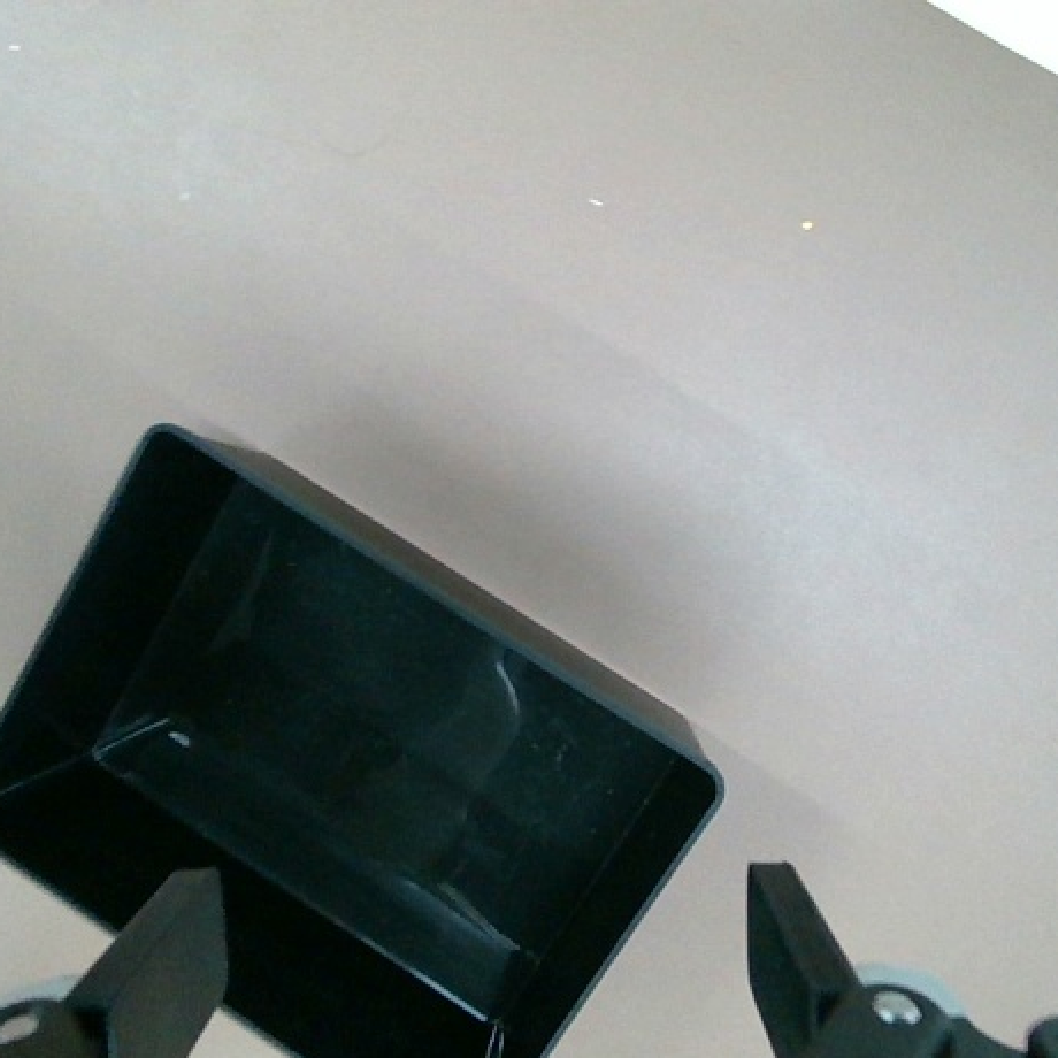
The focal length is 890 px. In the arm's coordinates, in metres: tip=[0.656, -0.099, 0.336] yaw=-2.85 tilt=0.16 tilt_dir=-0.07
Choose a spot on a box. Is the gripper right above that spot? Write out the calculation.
Box: pixel (357, 714)
Where the gripper would land: (612, 623)
Error right in the picture ≈ -0.152 m
Error up in the picture ≈ -0.056 m
Picture right, in the arm's axes = (cos(yaw), sin(yaw)) = (cos(-2.85), sin(-2.85)) = (-0.958, -0.287)
Picture up, in the arm's axes = (-sin(yaw), cos(yaw)) = (0.287, -0.958)
Move = error right × picture right + error up × picture up = -0.152 × (-0.958, -0.287) + (-0.056) × (0.287, -0.958) = (0.130, 0.097) m
Goal = tip + move = (0.656, -0.099) + (0.130, 0.097) = (0.786, -0.002) m
Length of the move = √(0.130² + 0.097²) = 0.162 m
Lined up (within 0.02 m)? 0.162 ≥ 0.02, so no
